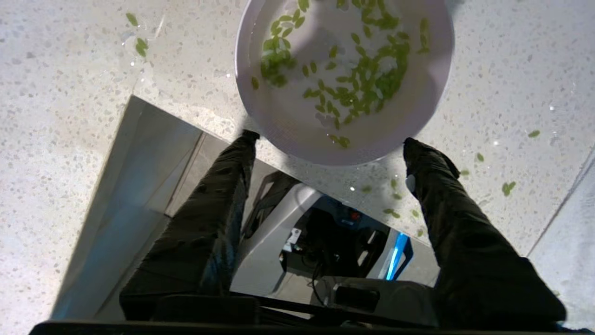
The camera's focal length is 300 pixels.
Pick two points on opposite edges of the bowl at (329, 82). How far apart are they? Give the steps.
True span ≈ 12.2 cm
Opposite edges: (236, 82), (446, 82)
Apparent span = 446 - 236 = 210 px
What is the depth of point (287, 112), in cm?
20.5
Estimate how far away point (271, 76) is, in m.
0.197
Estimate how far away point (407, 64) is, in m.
0.192
